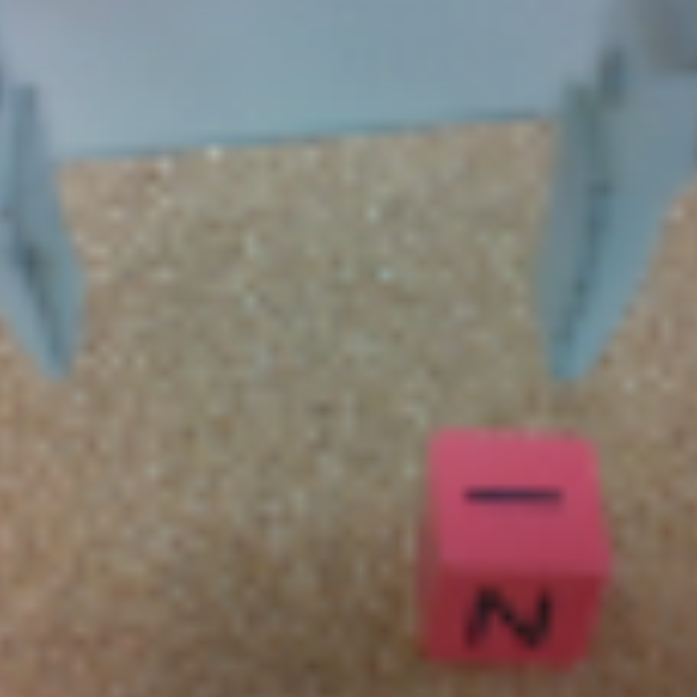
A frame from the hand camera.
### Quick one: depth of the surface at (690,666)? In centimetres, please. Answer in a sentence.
The surface at (690,666) sits 28.1 cm from the camera.

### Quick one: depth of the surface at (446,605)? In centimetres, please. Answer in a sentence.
The surface at (446,605) sits 26.6 cm from the camera.

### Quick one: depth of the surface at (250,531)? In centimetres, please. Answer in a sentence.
The surface at (250,531) sits 29.7 cm from the camera.

